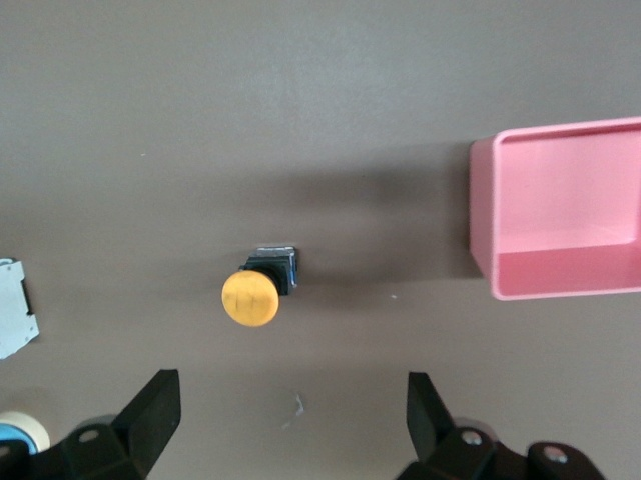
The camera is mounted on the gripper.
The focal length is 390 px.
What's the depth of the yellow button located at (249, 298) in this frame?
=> It's 9.9 in away.
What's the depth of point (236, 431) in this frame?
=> It's 14.9 in away.
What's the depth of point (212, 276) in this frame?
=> It's 13.2 in away.
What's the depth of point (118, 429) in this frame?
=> It's 4.4 in away.
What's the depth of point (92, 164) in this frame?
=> It's 12.4 in away.
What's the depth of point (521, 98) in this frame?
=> It's 11.2 in away.
